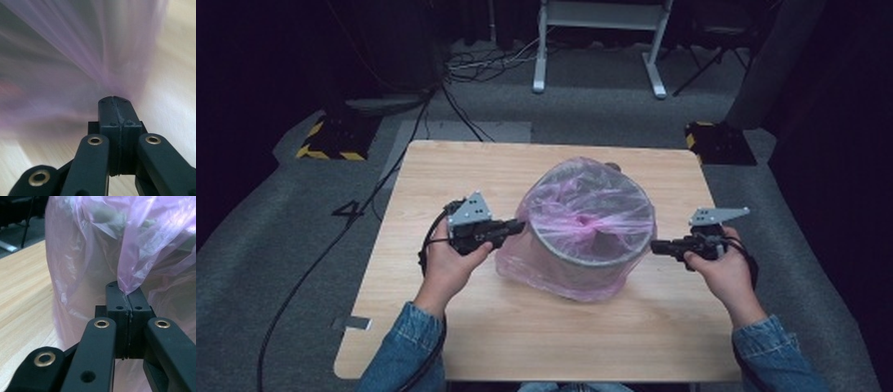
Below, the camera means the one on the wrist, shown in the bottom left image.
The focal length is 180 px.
| the point at (32, 214) to the point at (131, 331) dist (centimeters) | 256.0 |
| the point at (15, 204) depth value (centimeters) | 163.2 |
| depth gap the point at (4, 380) vs the point at (158, 364) (centimeters) | 14.8 |
| the point at (32, 214) distance to camera (centimeters) | 227.5 |
